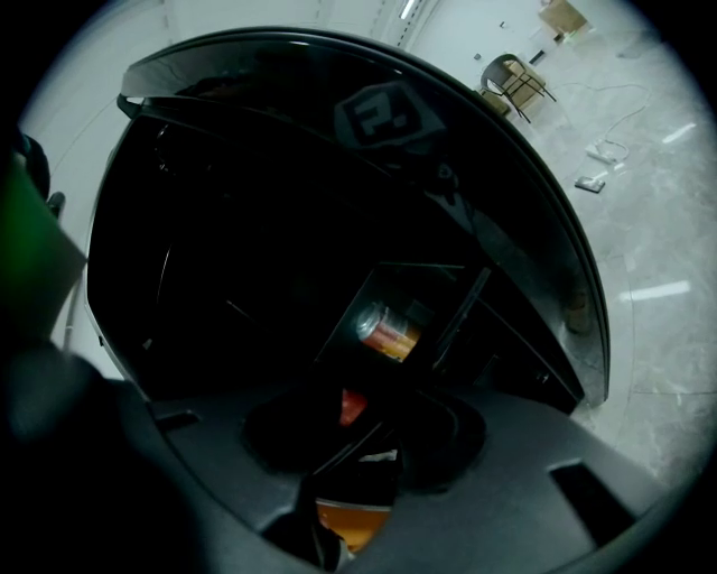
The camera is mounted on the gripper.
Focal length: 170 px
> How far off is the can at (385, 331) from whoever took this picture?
200 millimetres
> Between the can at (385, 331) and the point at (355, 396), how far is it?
166 millimetres
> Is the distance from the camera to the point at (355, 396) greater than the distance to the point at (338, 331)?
No
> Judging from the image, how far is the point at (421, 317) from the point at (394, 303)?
75 millimetres
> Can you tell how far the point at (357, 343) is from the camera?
383 millimetres
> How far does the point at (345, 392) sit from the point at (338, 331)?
143 millimetres
